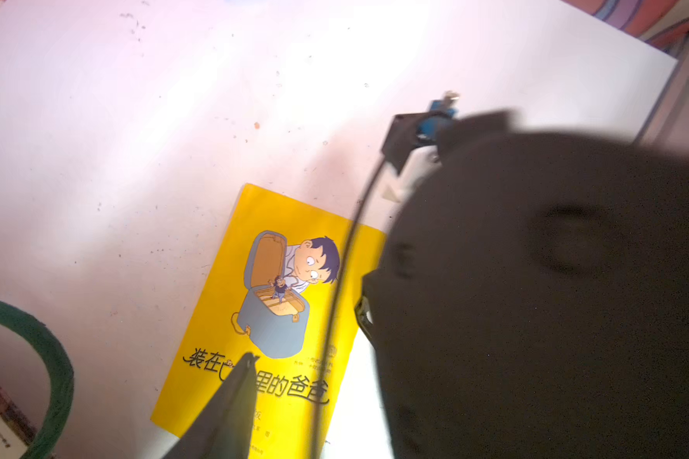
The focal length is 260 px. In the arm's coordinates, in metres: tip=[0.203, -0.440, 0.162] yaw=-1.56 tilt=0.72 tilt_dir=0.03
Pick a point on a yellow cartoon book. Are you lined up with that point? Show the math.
Yellow cartoon book: pixel (275, 308)
Going straight down, the gripper lands at: (321, 324)
Error right in the image ≈ -0.043 m
Error up in the image ≈ 0.012 m
Image right, in the arm's axes = (cos(yaw), sin(yaw)) = (cos(-1.56), sin(-1.56)) = (0.011, -1.000)
Image up, in the arm's axes = (-sin(yaw), cos(yaw)) = (1.000, 0.011)
Move = error right × image right + error up × image up = -0.043 × (0.011, -1.000) + 0.012 × (1.000, 0.011) = (0.012, 0.043) m
New position = tip + move = (0.203, -0.440) + (0.012, 0.043) = (0.215, -0.397) m
Distance to move = √(0.012² + 0.043²) = 0.045 m
Lined up (within 0.02 m)? 0.045 ≥ 0.02, so no
